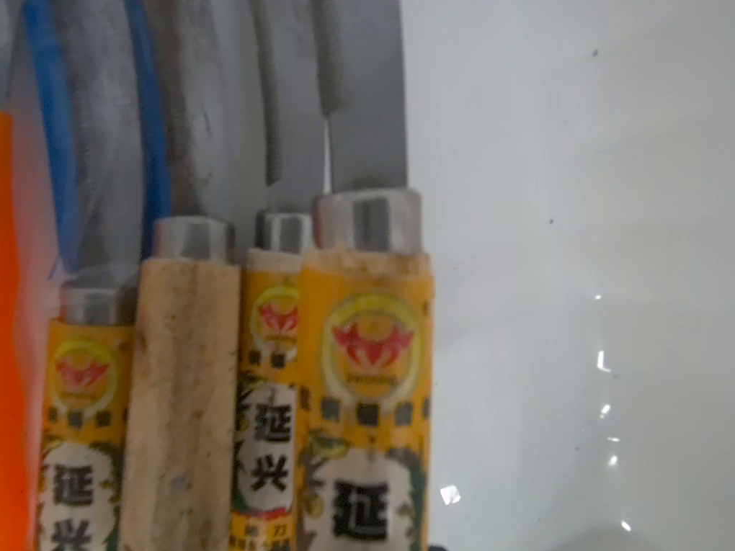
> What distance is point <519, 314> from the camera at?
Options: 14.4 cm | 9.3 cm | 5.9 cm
14.4 cm
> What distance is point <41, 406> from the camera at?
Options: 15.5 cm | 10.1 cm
10.1 cm
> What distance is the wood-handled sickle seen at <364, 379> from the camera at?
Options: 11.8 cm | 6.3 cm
6.3 cm
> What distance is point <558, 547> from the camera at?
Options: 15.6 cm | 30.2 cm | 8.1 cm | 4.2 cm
15.6 cm
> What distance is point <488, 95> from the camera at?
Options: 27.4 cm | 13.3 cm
13.3 cm
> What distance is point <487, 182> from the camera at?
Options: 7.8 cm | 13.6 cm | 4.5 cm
13.6 cm
